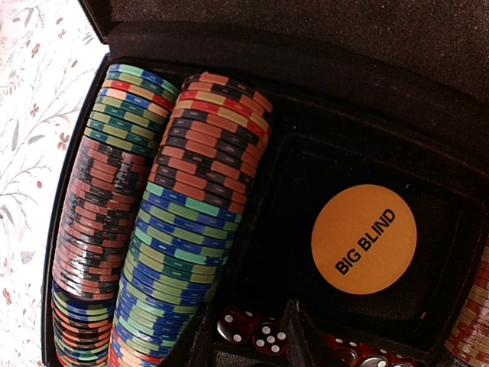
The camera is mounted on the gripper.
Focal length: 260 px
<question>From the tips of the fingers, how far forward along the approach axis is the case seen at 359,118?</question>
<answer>approximately 16 mm</answer>
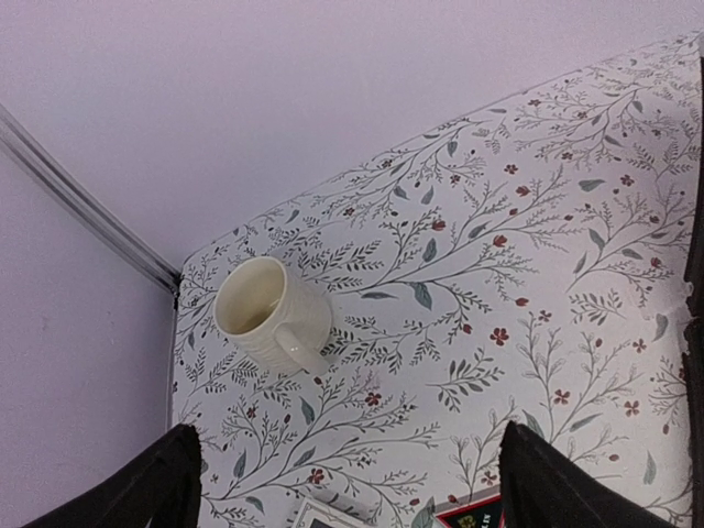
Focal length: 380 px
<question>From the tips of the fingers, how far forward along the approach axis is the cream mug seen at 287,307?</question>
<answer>approximately 218 mm</answer>
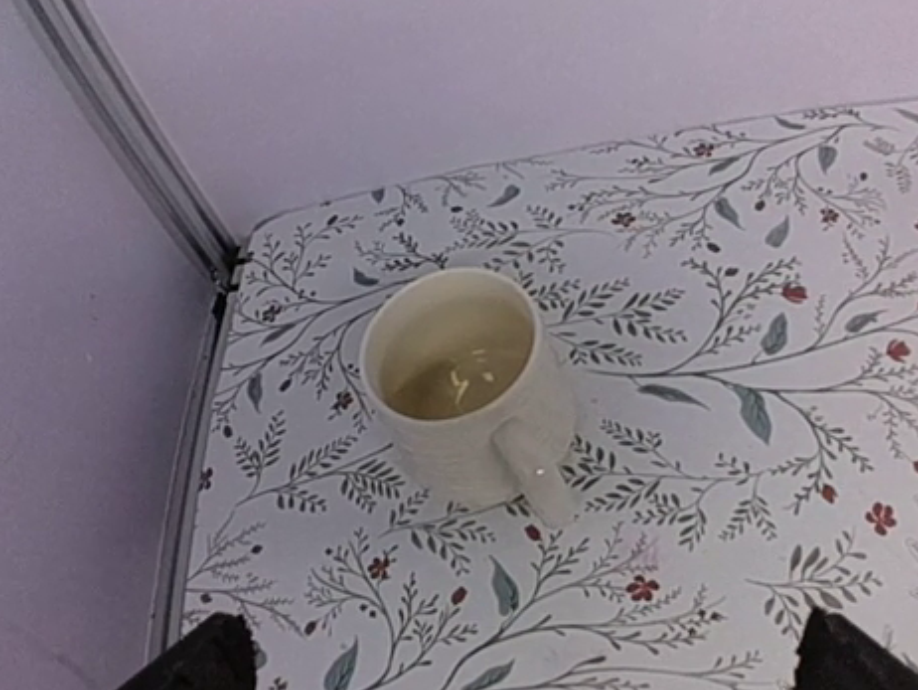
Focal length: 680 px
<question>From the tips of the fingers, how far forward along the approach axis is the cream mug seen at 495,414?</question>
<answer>approximately 182 mm</answer>
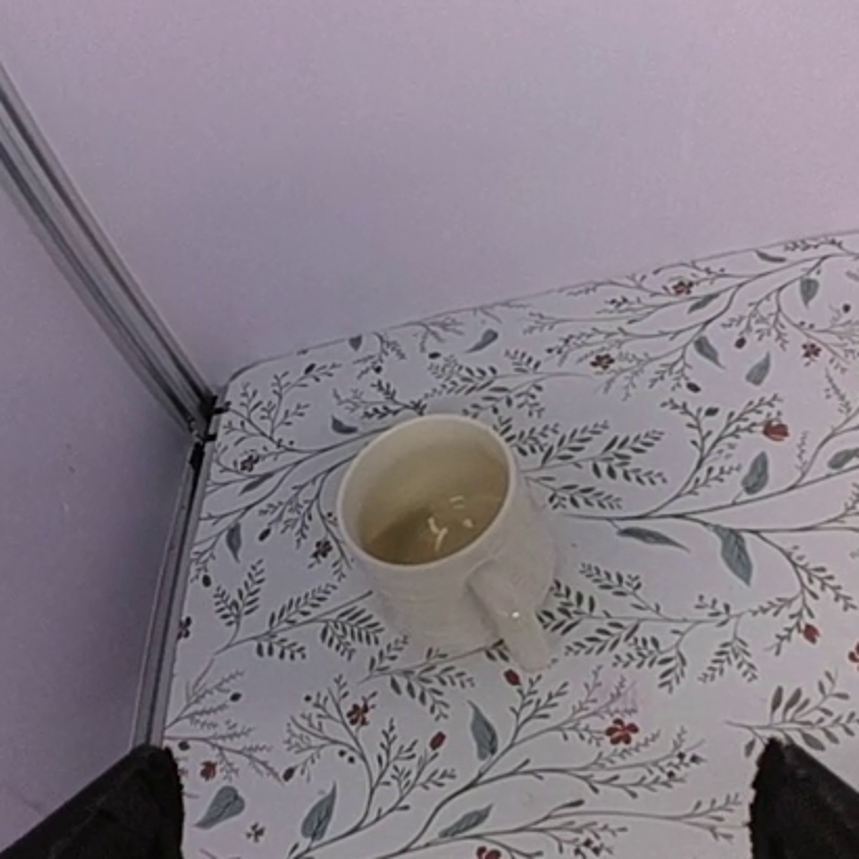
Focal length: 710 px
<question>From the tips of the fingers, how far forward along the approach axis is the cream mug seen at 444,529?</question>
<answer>approximately 275 mm</answer>
